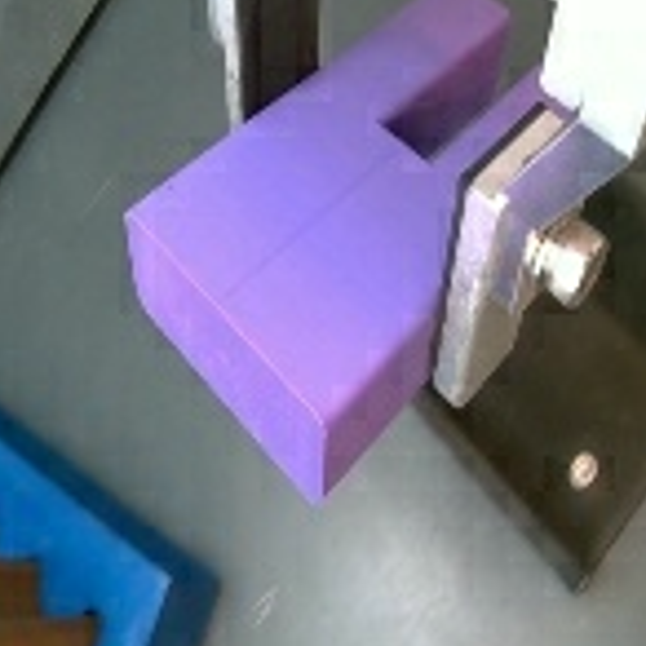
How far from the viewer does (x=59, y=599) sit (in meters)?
0.309

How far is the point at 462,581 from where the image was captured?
0.299 m

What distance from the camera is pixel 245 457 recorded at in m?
0.346

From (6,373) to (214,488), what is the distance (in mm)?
152

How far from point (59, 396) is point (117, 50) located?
161 mm

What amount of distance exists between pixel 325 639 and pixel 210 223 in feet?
0.719

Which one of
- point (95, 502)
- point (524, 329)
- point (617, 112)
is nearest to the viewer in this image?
point (617, 112)

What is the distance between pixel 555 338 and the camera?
30.1cm

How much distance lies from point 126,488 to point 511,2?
27.1cm

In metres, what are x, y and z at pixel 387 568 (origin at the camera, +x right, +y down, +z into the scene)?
(0.029, 0.084, 0.312)

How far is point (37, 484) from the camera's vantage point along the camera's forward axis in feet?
1.067

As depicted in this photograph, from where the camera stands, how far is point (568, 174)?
10.7 centimetres

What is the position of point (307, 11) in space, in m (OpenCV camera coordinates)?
(-0.003, -0.051, 0.155)

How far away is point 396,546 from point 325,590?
0.037 metres

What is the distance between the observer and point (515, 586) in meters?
0.292

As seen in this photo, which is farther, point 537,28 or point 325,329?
point 537,28

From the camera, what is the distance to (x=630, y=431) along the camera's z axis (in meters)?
0.283

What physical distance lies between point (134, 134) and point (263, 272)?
0.308 m

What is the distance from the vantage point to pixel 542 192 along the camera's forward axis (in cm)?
10.8

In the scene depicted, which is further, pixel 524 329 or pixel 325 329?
pixel 524 329

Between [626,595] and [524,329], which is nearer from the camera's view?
[626,595]

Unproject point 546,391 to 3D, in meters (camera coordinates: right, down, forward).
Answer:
(0.096, 0.022, 0.297)

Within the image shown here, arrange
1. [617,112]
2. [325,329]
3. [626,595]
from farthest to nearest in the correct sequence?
[626,595], [325,329], [617,112]
